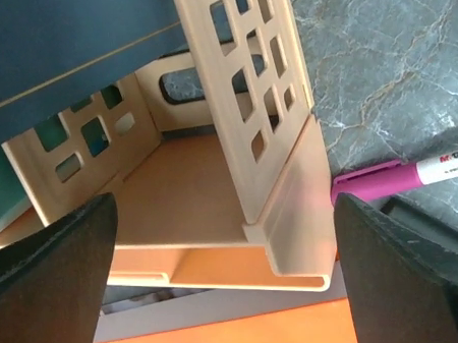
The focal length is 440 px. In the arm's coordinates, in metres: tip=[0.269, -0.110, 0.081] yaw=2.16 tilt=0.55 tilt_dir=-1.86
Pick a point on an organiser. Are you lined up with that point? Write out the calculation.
Organiser: pixel (222, 191)
Spot straight below the gripper: (225, 202)
Error right in the image ≈ -0.006 m
Error up in the image ≈ -0.003 m
Image right, in the arm's axes = (cos(yaw), sin(yaw)) = (cos(2.16), sin(2.16)) = (-0.556, 0.831)
Image up, in the arm's axes = (-sin(yaw), cos(yaw)) = (-0.831, -0.556)
Move = error right · image right + error up · image up = -0.006 · (-0.556, 0.831) + (-0.003) · (-0.831, -0.556) = (0.006, -0.003) m
Goal = tip + move = (0.269, -0.110) + (0.006, -0.003) = (0.275, -0.113) m
Length of the move = √(0.006² + (-0.003)²) = 0.007 m
Lined up (within 0.02 m)? 0.007 < 0.02, so yes
